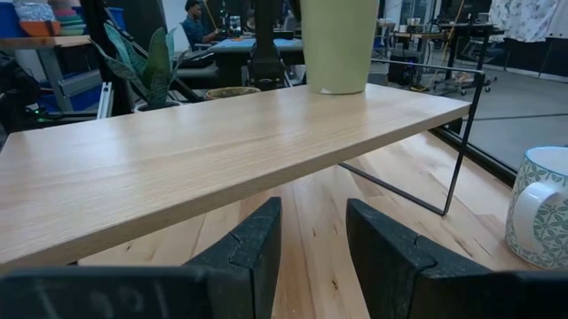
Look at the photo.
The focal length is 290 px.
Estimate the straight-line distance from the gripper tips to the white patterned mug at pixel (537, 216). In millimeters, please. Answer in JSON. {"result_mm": 298}
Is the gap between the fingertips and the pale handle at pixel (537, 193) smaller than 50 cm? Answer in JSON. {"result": true}
